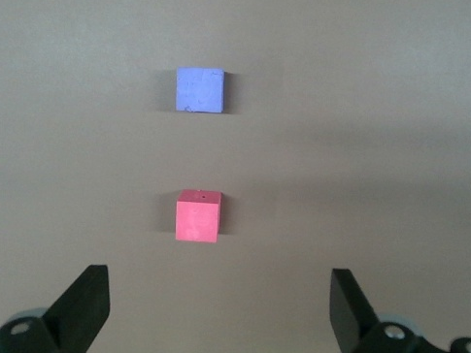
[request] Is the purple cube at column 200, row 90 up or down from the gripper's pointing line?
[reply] up
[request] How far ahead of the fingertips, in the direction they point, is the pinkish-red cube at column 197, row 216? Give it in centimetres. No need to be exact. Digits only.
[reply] 37
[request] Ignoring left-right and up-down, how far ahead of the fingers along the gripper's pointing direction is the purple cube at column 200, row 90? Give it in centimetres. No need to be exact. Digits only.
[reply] 36
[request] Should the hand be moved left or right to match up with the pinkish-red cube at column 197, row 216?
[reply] left
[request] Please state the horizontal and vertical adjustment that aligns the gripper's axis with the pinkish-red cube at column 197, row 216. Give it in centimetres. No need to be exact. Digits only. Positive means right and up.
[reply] [-6, -7]
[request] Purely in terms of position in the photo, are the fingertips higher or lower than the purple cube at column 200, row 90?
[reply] Lower.
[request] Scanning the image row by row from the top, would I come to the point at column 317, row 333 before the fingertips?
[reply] No.
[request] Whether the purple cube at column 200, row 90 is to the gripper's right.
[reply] No.
